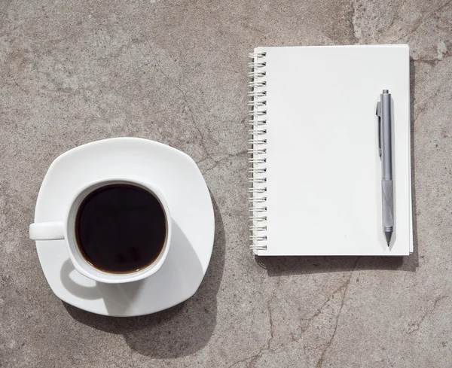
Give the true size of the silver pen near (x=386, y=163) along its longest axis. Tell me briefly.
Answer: Best guess, 148 millimetres.
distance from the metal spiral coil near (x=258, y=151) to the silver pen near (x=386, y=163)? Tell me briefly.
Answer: Roughly 122 millimetres.
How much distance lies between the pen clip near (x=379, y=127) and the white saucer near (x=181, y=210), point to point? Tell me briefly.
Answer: Best guess: 207 millimetres.
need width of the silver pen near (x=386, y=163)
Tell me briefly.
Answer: My estimate is 10 millimetres.
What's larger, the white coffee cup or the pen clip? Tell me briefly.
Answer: Probably the white coffee cup.
